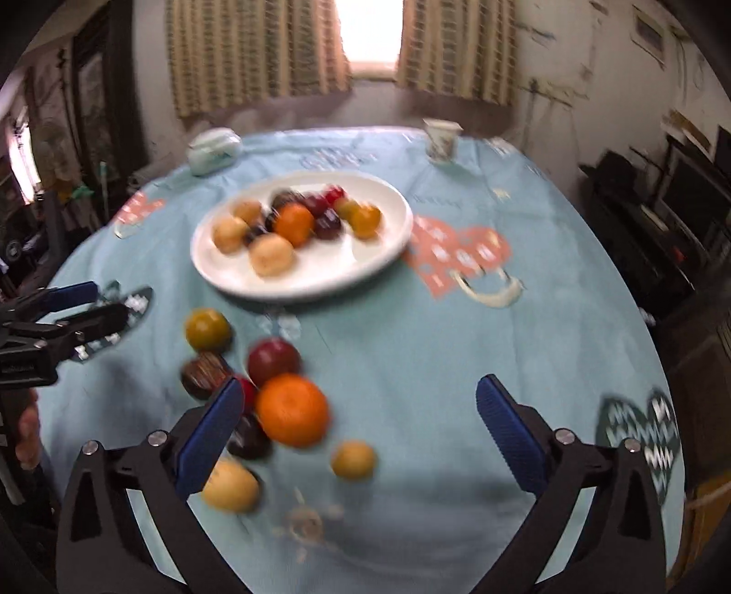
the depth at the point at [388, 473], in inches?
6.1 in
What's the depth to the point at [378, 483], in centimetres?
15.0 cm
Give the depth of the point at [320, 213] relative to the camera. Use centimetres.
30.9 cm
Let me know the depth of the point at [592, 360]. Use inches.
7.4 in
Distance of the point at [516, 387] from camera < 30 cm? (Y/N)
Y
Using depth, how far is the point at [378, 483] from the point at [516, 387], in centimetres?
12.5 cm
